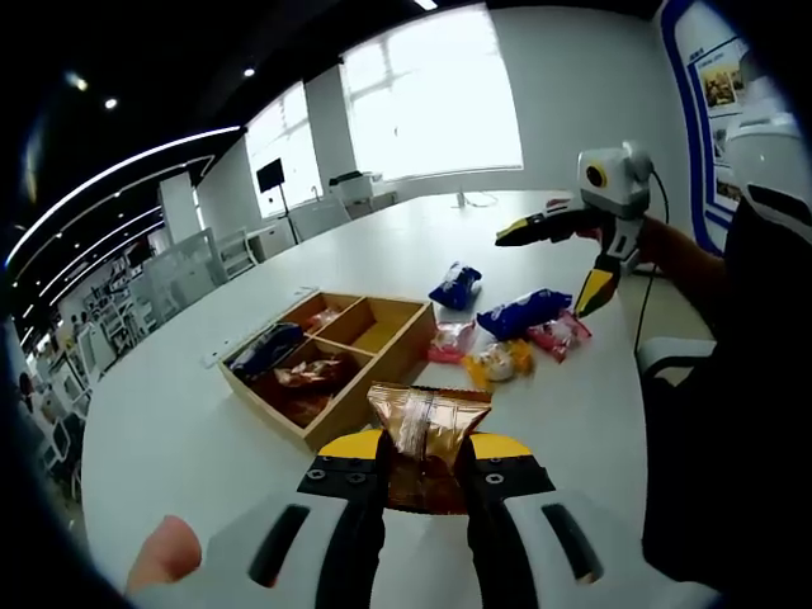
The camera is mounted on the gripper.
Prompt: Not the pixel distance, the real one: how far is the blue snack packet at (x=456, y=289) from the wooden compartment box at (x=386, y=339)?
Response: Estimated: 4.4 inches.

